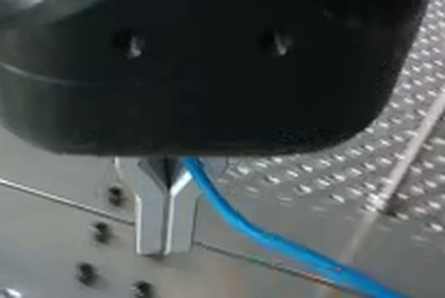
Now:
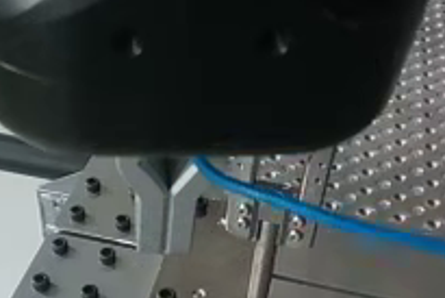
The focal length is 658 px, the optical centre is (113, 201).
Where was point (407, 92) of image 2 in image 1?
hidden
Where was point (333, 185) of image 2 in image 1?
hidden
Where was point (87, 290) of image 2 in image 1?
out of view
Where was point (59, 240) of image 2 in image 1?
out of view
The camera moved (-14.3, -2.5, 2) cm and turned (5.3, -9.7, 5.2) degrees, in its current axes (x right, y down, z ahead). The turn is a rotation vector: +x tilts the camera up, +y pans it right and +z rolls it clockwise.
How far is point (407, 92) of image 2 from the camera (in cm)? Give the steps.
In image 1: hidden, so can't triangulate
Estimated depth ≈ 51.1 cm
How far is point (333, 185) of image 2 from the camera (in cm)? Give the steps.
In image 1: hidden, so can't triangulate
Estimated depth ≈ 43.3 cm
